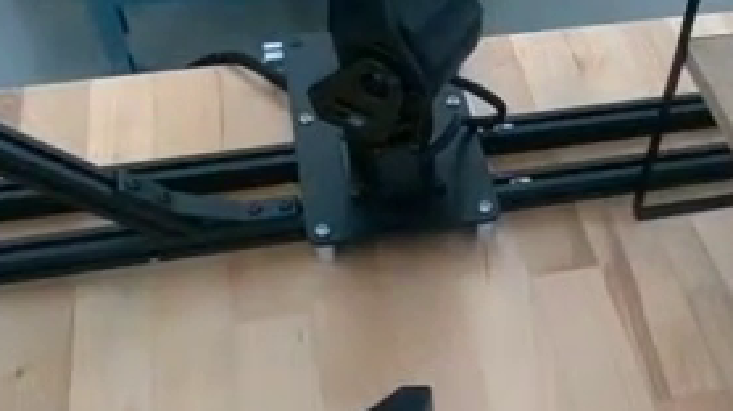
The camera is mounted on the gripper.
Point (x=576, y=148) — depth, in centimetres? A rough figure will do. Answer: 62 centimetres, roughly.
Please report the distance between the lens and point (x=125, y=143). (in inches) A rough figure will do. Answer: Its depth is about 26 inches.
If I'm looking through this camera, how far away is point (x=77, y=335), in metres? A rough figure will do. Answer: Depth: 0.55 metres.
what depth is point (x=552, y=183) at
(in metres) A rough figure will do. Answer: Roughly 0.58 metres.
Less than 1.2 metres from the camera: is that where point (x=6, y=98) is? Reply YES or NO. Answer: YES
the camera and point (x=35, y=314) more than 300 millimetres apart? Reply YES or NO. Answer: YES
